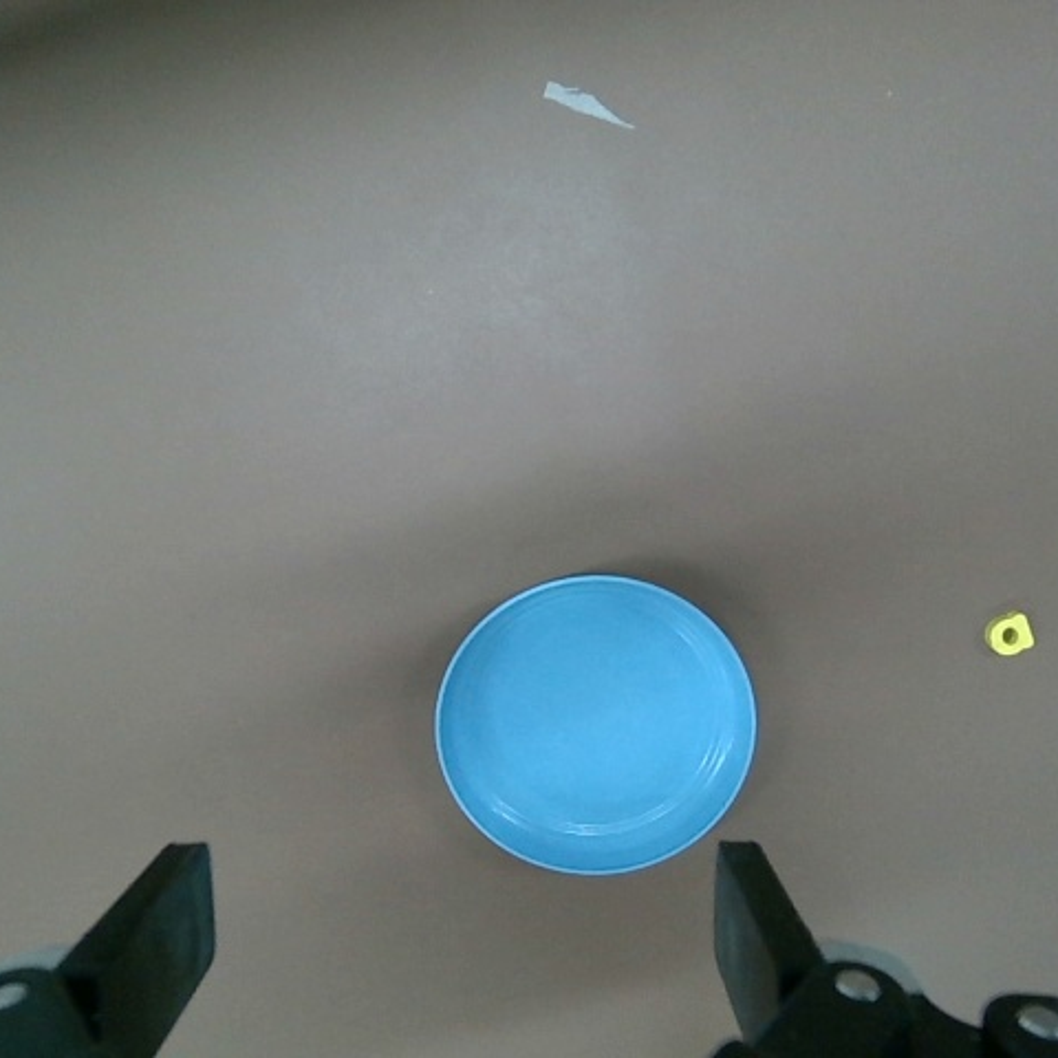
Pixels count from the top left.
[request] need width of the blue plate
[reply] 19.5 centimetres
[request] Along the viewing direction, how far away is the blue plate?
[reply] 54.2 centimetres
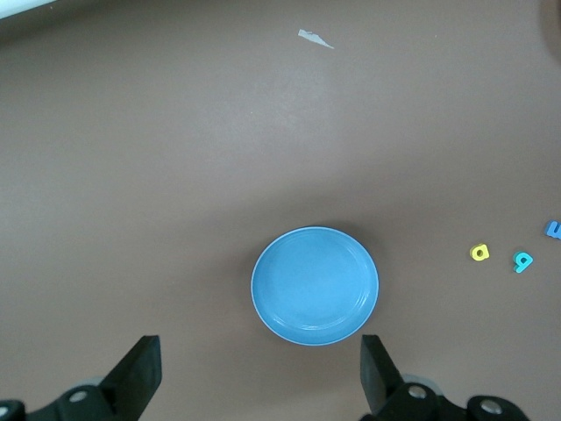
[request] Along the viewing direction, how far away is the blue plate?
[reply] 54.1 centimetres
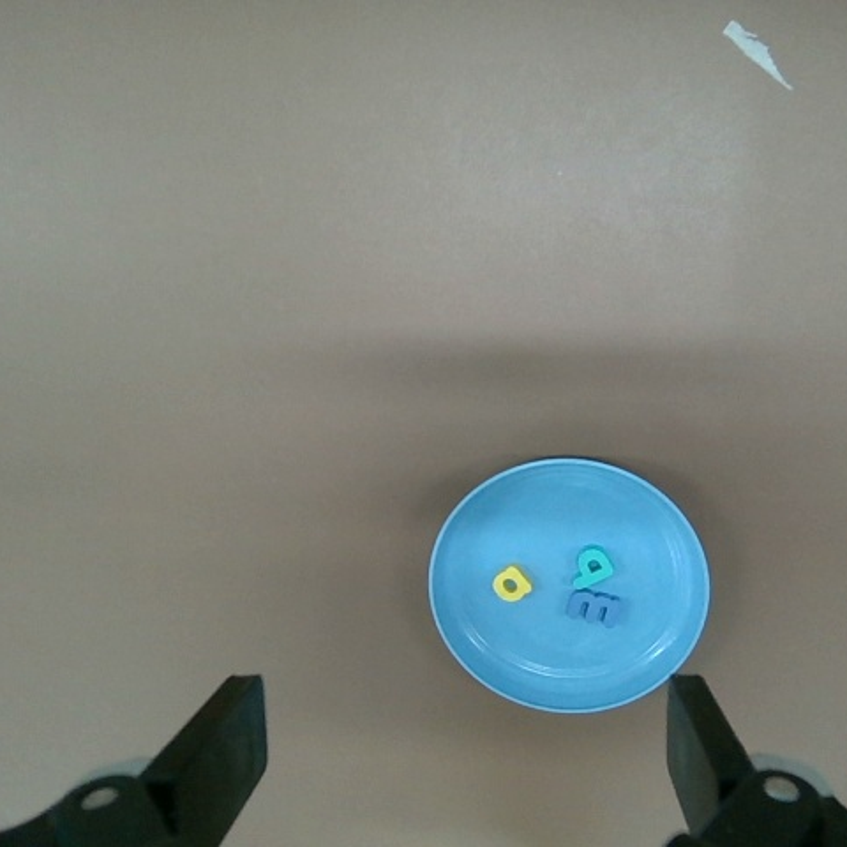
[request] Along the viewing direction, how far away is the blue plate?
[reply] 51.1 centimetres
